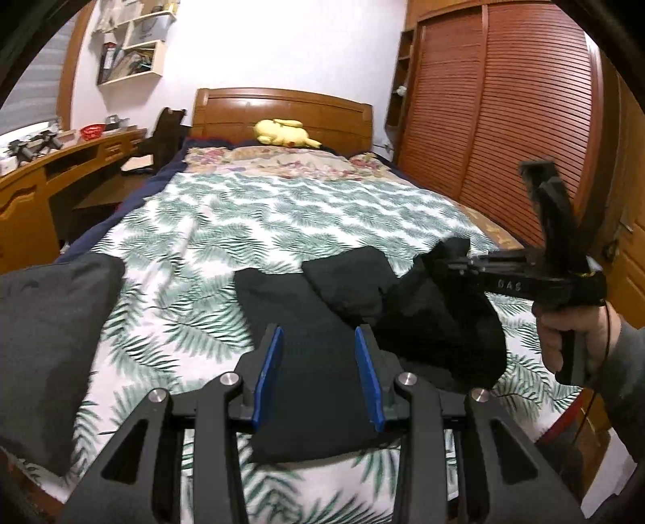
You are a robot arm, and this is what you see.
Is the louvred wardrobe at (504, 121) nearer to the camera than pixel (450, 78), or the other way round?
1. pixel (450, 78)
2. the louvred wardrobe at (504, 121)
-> 2.
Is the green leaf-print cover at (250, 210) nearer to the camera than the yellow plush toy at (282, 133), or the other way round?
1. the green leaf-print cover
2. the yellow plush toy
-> 1.
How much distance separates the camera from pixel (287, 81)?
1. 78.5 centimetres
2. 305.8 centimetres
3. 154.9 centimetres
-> 3.
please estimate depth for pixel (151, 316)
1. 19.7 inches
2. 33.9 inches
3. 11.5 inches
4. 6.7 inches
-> 3.
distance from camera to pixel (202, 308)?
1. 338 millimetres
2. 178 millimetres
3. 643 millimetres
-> 1.
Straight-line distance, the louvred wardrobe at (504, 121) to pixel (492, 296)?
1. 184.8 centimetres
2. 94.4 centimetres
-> 2.
